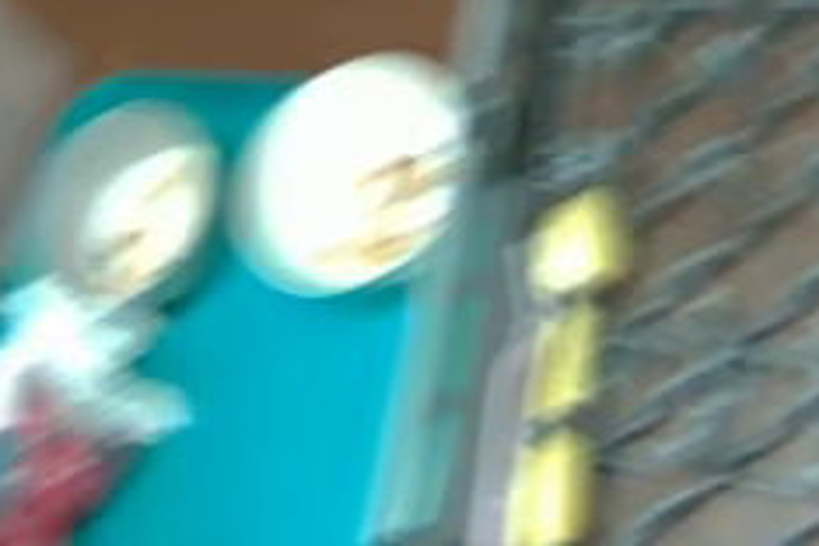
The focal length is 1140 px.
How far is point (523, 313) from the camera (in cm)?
51.4
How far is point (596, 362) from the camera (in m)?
0.509
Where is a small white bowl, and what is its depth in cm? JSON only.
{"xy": [376, 113], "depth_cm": 61.3}
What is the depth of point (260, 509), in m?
0.571
